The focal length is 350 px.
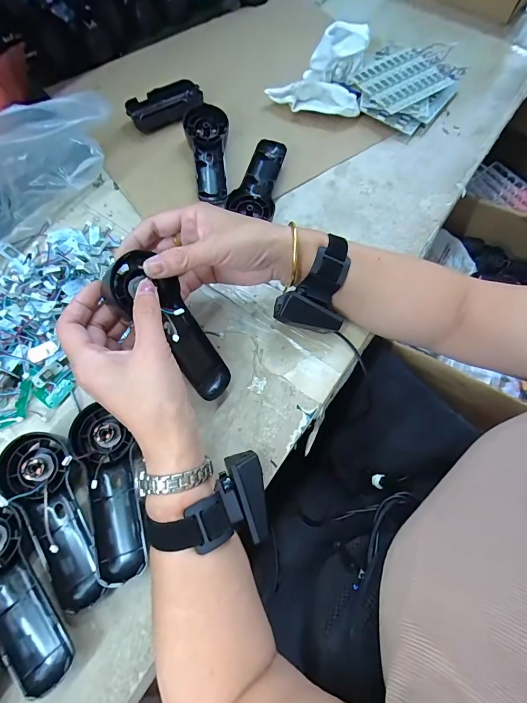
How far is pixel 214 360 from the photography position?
342mm

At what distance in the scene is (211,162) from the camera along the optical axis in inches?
18.58

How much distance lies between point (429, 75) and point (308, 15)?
315 mm

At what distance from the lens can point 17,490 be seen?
0.304m

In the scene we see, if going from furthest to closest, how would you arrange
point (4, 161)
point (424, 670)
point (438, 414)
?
point (438, 414), point (4, 161), point (424, 670)

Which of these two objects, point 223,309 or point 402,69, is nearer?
point 223,309

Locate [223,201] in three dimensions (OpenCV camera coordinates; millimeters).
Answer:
(-51, -192, 442)

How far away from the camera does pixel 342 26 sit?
48.0 centimetres

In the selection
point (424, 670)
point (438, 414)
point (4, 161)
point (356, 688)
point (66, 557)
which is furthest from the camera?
point (438, 414)

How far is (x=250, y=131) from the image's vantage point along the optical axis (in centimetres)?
53.0

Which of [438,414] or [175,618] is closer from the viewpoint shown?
[175,618]

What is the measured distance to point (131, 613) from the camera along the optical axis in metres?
0.293

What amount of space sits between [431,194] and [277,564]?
0.529m

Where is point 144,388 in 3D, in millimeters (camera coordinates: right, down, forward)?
(-85, 26, 248)

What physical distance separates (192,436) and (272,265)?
177mm

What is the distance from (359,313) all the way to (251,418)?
159 mm

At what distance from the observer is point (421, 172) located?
485 millimetres

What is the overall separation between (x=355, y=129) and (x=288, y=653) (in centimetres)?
67.1

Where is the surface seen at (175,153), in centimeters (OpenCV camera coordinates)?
(-12.4, -28.1, 48.7)

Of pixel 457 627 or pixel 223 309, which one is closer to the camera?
pixel 457 627

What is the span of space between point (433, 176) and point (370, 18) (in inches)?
17.12

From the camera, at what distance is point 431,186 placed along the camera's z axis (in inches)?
18.74

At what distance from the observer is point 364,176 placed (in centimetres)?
48.5
